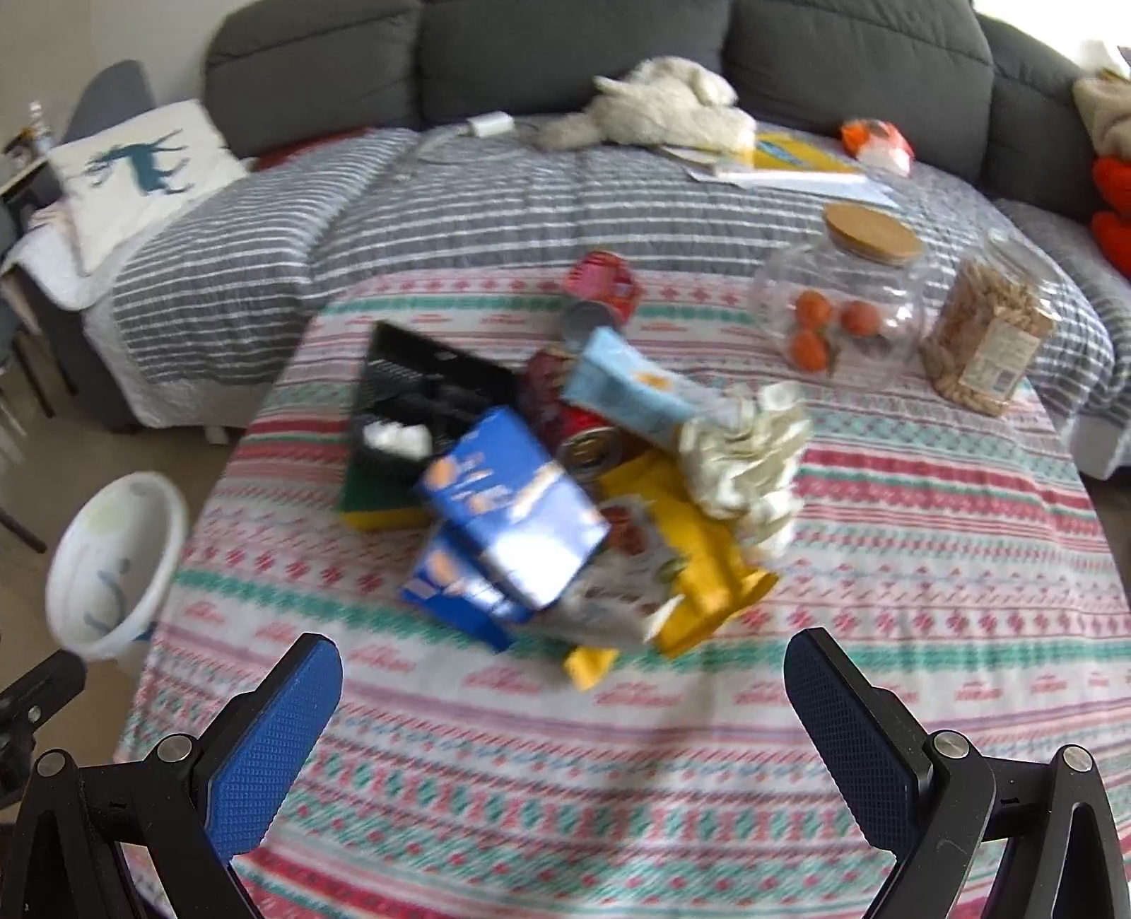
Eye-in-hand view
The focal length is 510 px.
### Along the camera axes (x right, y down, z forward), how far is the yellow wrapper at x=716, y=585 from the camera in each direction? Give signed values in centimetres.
(8.0, 6.0, 26.5)

